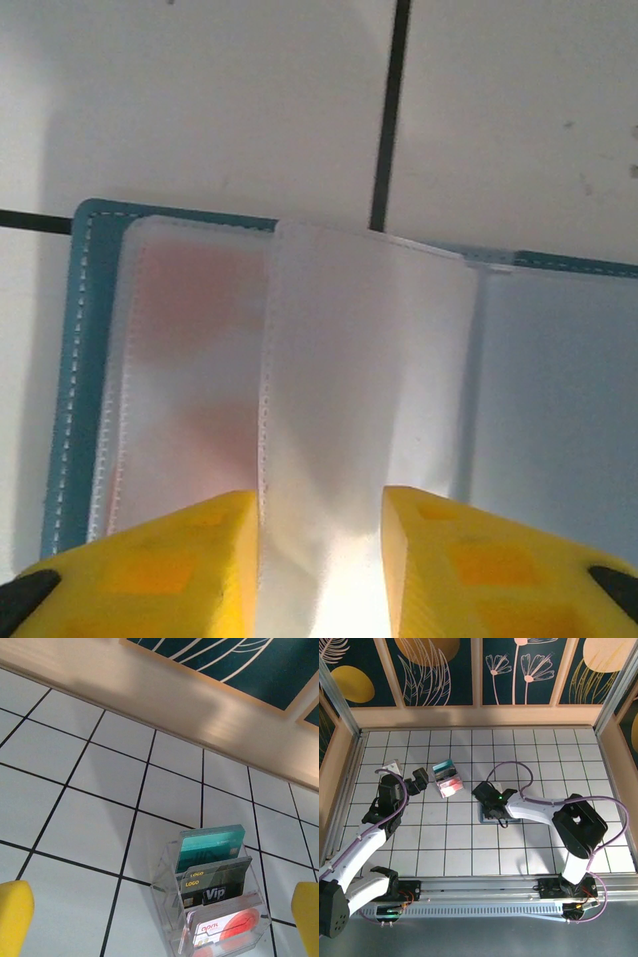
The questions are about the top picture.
Q1. What's the camera's distance to pixel x=604, y=32? A rough figure will do. Write numbers in words.
A1. thirteen centimetres

Q2. Compute the depth of the card holder at x=588, y=399 in camera coordinates. A rough figure will do. Write numbers in words.
A2. thirteen centimetres

Q3. What depth does the camera see pixel x=218, y=355 at? A rough figure will do. Write numbers in words.
A3. twelve centimetres

